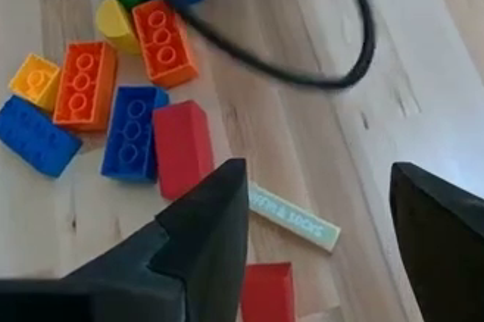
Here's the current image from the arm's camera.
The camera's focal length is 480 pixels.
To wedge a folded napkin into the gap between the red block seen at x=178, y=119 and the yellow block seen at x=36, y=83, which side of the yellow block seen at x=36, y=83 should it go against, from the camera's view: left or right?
Right
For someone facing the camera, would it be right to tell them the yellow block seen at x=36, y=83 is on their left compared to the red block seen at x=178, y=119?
No
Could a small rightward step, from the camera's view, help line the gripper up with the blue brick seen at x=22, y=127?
No
